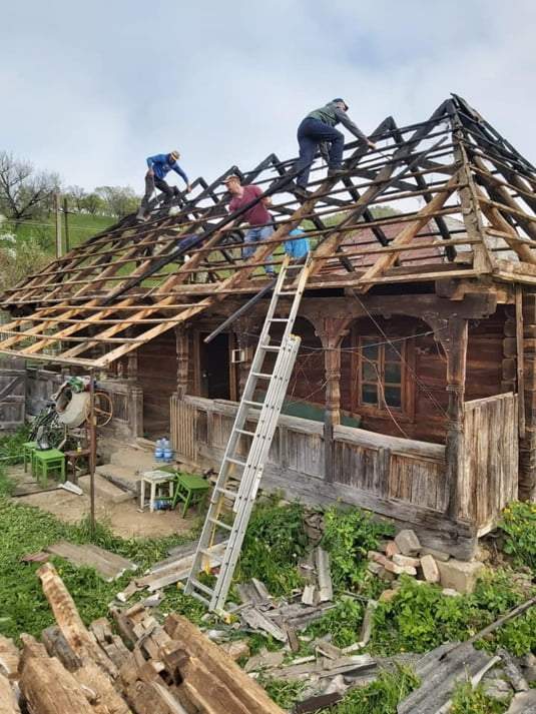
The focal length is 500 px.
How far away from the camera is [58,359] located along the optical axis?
8195mm

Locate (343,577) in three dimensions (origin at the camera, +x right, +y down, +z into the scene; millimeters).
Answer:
(943, 2765, 6332)

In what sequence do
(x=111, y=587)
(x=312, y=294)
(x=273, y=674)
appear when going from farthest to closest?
(x=312, y=294), (x=111, y=587), (x=273, y=674)

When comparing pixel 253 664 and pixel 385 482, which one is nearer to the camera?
pixel 253 664

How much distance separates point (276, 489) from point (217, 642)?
3.15 metres

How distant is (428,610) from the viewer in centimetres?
563

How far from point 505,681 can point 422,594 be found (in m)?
1.11

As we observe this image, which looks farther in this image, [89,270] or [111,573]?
[89,270]

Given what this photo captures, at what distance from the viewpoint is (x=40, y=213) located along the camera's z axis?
5009 cm

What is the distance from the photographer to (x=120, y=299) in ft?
32.3

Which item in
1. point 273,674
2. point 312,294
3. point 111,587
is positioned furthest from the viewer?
point 312,294

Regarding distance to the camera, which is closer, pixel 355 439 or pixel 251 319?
pixel 355 439

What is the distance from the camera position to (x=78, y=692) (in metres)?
3.63

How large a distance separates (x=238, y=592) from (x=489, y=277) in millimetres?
4850

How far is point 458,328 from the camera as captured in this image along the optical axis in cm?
629

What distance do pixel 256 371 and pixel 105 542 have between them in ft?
11.8

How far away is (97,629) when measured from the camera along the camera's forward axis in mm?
5504

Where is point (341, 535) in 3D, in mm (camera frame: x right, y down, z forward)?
(978, 2385, 6750)

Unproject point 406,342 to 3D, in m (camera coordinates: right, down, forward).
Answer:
(2.44, -0.25, 8.91)

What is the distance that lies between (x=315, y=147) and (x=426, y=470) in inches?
239

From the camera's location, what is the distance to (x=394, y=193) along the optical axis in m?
7.85

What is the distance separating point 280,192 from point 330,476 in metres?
5.14

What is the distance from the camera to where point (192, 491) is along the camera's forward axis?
8.73m
